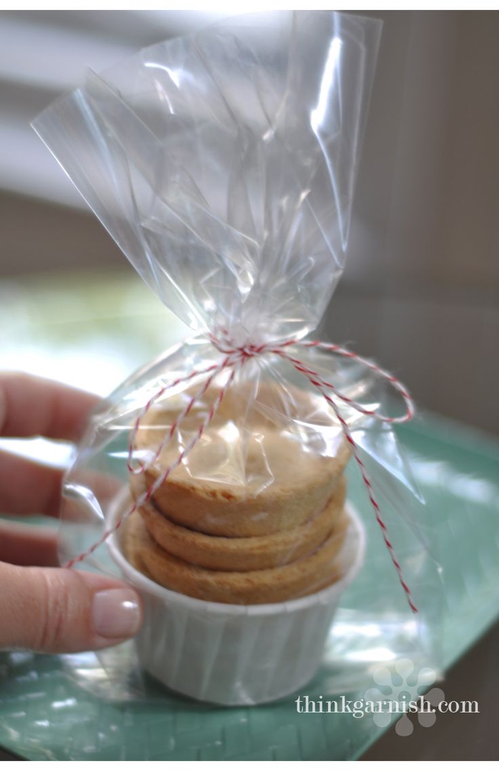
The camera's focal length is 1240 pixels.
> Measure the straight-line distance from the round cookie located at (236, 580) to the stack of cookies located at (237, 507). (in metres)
Around 0.02 m.
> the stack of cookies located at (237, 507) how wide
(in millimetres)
54 mm
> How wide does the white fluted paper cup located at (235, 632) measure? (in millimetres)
My estimate is 59 mm.
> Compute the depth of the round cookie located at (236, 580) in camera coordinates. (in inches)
Around 12 in.
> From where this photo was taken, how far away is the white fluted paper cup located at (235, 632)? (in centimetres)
Roughly 30 cm from the viewpoint.
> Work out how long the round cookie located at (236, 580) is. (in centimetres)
Looks like 5 cm.
